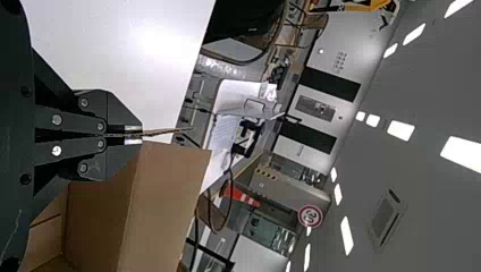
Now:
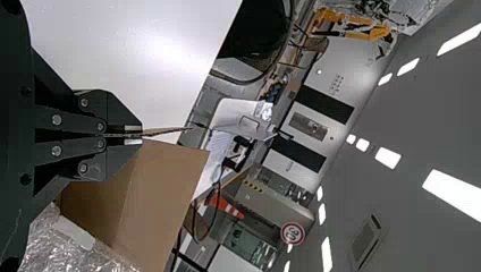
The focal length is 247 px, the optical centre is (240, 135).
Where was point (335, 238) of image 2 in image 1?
[353, 217]
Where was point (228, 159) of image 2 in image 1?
[237, 145]
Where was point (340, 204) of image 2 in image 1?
[356, 183]
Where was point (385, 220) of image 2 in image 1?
[403, 193]
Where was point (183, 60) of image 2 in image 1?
[170, 27]
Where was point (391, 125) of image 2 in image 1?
[401, 96]
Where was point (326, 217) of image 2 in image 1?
[342, 197]
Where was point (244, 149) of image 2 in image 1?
[252, 132]
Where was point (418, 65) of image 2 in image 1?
[424, 31]
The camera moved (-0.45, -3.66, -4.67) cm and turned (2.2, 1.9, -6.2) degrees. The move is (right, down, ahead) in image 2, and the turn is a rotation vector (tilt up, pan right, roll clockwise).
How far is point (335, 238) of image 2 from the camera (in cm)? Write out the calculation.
In image 1: (353, 217)
Lens distortion: small
Corrected for the turn = (353, 217) rotated by (-2.2, -1.9, 6.2) degrees = (335, 238)
Parallax in x = 335 - 335 = 0 px, too small to triangulate
Depth ≈ 528.9 cm
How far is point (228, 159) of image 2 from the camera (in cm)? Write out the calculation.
In image 1: (237, 145)
Lens distortion: small
Corrected for the turn = (237, 145) rotated by (-2.2, -1.9, 6.2) degrees = (227, 154)
Parallax in y = 154 - 159 = -5 px, too small to triangulate
Depth ≈ 147.9 cm
